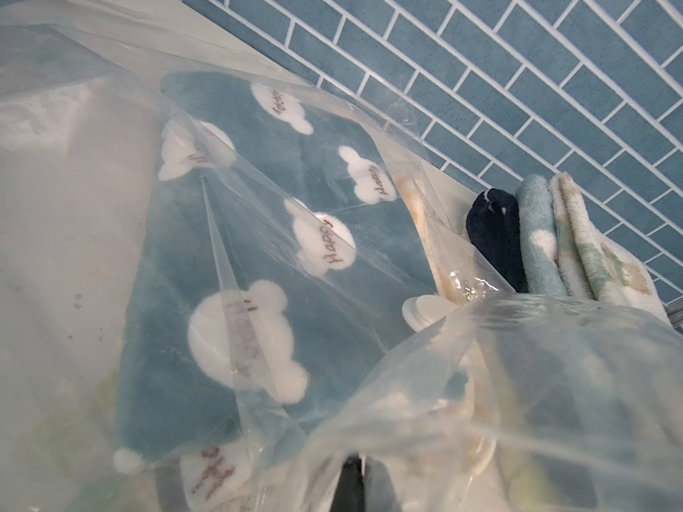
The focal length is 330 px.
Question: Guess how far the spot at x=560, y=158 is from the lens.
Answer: Approximately 20.5 in.

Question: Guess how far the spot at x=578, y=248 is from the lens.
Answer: Approximately 12.0 in.

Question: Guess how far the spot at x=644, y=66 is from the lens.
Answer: Approximately 16.7 in.

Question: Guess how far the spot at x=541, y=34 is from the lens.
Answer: Approximately 16.8 in.

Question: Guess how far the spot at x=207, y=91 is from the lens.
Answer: Approximately 10.9 in.

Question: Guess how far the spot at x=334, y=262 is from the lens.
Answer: Approximately 9.3 in.

